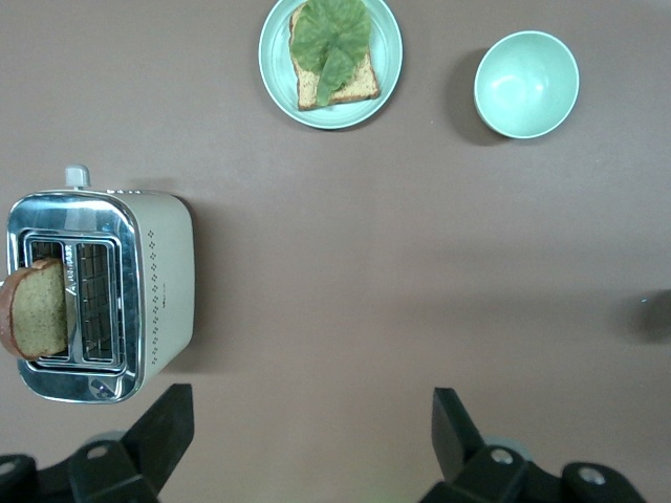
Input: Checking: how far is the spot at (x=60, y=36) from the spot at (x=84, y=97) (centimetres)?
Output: Approximately 9.0 cm.
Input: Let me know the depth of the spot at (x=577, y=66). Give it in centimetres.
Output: It's about 57.1 cm away.
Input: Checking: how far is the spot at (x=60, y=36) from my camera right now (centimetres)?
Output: 58.6 cm, roughly.
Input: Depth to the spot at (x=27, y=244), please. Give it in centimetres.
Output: Roughly 45.3 cm from the viewpoint.
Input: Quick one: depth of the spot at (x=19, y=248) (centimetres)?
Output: Approximately 45.4 cm.
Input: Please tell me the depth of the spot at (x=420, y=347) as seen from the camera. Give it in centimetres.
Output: 63.9 cm or so.
